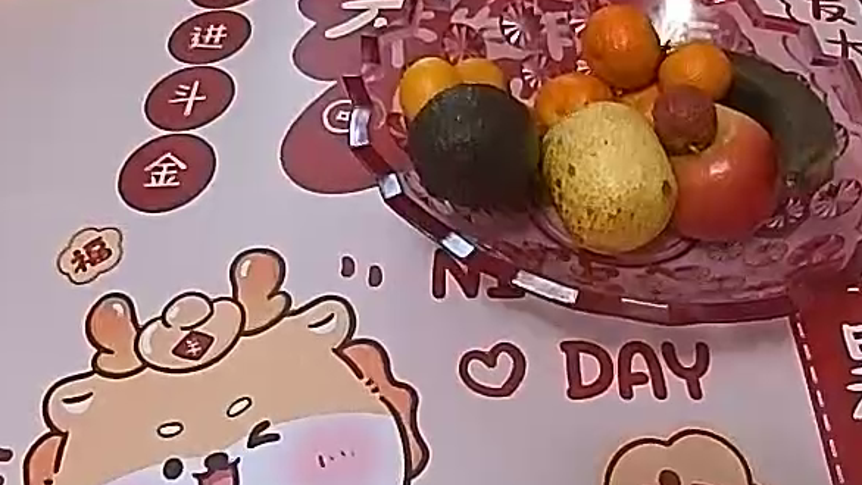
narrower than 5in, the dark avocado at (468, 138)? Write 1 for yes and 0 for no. 1
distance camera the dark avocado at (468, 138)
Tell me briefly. 15.1in from the camera.
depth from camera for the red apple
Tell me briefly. I'd estimate 15.8in.
